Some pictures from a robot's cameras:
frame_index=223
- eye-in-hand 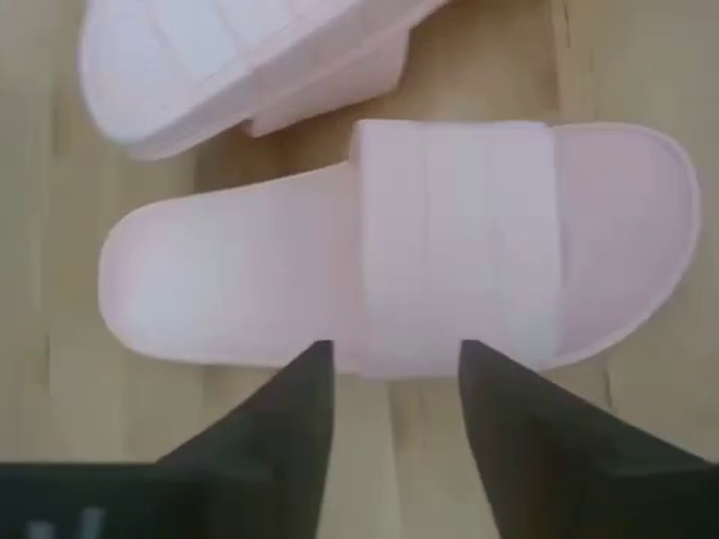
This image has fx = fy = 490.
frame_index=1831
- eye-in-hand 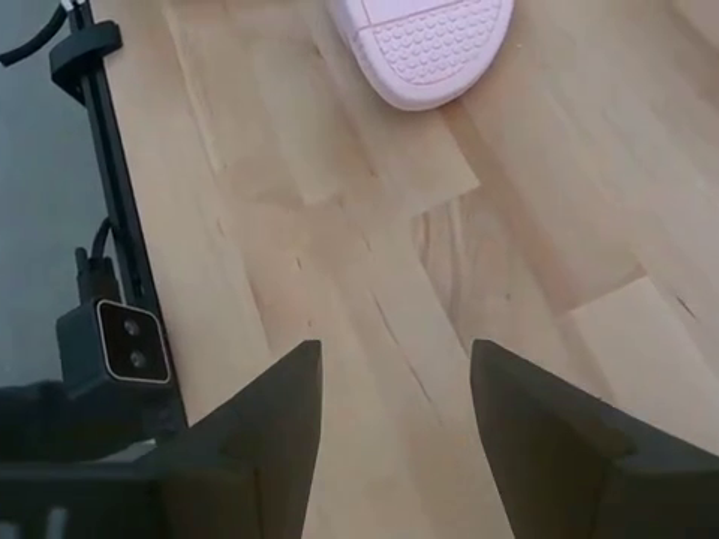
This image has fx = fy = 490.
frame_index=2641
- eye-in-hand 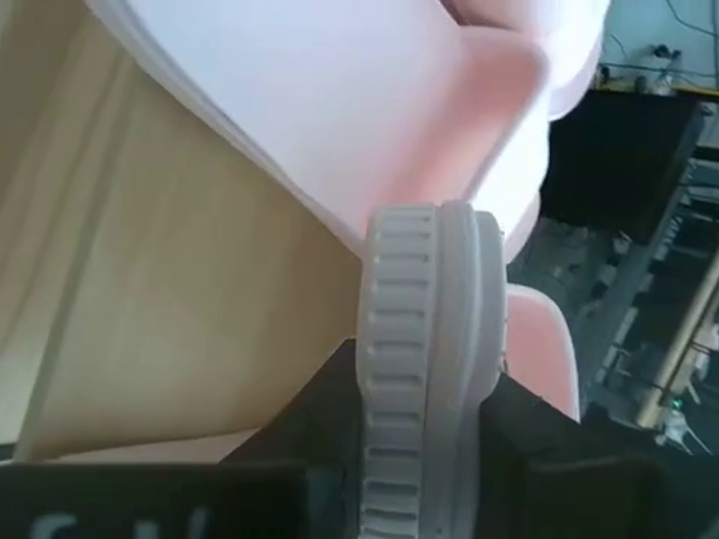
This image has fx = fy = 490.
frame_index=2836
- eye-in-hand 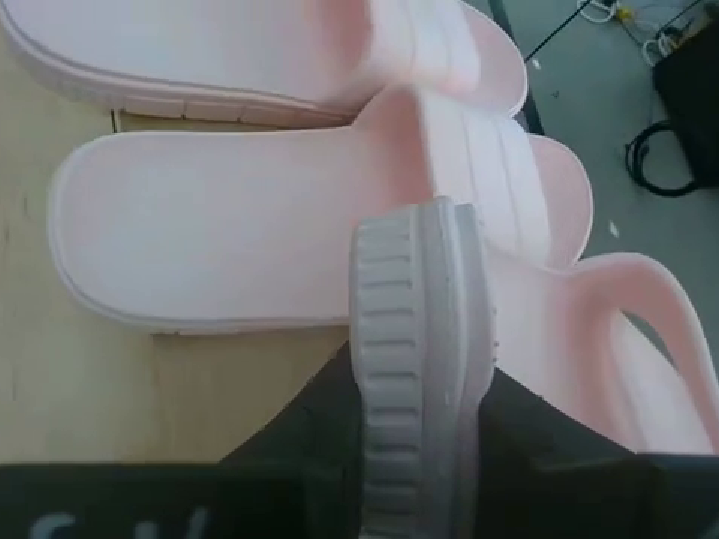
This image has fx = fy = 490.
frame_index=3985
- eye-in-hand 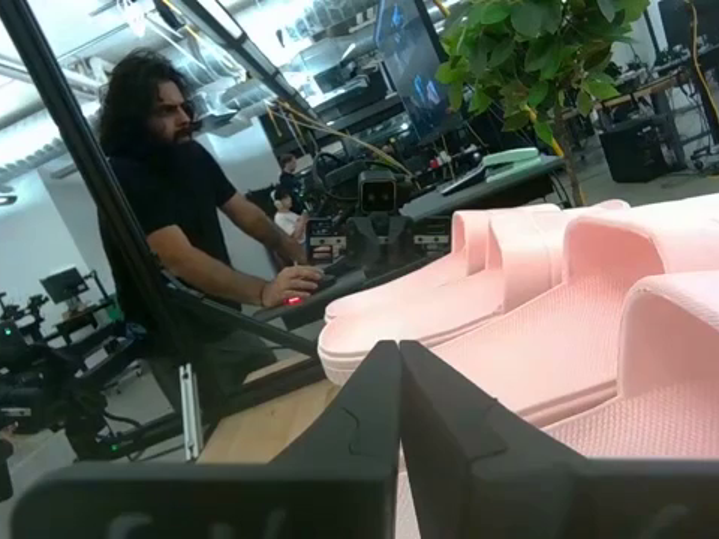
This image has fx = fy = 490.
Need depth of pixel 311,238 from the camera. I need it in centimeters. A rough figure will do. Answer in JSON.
{"answer_cm": 62}
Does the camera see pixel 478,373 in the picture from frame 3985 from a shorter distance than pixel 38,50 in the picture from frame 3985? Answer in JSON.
{"answer": true}
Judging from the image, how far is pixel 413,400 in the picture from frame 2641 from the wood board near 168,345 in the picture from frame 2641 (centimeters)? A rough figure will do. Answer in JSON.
{"answer_cm": 14}
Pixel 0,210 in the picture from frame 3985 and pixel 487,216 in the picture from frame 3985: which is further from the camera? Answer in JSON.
{"answer": "pixel 0,210 in the picture from frame 3985"}
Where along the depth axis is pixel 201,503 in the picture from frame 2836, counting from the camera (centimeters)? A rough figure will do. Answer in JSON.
{"answer_cm": 4}
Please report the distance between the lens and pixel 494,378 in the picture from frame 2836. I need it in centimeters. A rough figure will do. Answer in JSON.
{"answer_cm": 8}
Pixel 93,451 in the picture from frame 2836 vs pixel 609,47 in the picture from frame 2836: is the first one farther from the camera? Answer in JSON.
{"answer": false}
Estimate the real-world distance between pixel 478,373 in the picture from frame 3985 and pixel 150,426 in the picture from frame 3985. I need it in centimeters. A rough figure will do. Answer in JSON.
{"answer_cm": 85}
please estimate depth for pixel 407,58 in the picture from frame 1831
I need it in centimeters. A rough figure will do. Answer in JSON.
{"answer_cm": 25}
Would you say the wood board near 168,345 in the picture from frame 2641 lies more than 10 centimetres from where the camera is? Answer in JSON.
{"answer": true}
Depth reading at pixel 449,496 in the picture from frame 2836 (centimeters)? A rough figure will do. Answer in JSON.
{"answer_cm": 8}
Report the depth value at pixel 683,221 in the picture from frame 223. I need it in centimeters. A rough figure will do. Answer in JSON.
{"answer_cm": 18}
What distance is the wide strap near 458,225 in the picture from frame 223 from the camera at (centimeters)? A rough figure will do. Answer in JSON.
{"answer_cm": 17}
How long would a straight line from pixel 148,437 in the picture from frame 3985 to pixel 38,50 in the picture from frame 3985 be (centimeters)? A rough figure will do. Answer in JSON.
{"answer_cm": 64}
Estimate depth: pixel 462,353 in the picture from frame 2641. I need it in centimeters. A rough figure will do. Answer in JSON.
{"answer_cm": 8}
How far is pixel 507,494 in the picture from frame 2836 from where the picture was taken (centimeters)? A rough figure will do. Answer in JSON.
{"answer_cm": 7}
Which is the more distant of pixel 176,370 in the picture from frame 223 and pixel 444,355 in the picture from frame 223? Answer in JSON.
{"answer": "pixel 176,370 in the picture from frame 223"}
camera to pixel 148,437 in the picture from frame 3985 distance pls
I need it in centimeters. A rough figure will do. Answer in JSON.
{"answer_cm": 85}
